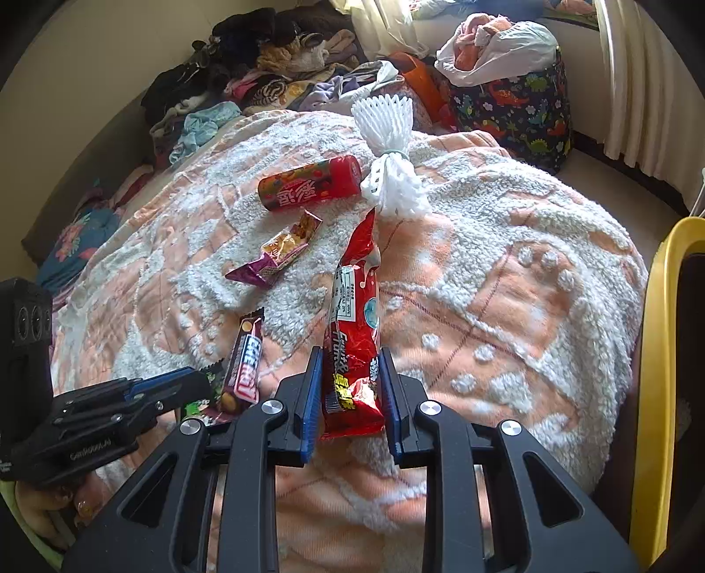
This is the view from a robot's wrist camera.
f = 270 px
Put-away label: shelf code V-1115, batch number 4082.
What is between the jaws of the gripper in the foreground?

A shiny red snack packet is between its jaws.

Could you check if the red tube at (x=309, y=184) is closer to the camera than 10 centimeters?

No

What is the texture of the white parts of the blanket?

Fluffy and raised

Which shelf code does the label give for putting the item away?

The label gives shelf code V-1115.

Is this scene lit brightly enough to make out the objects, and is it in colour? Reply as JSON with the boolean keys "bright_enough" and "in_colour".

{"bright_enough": true, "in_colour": true}

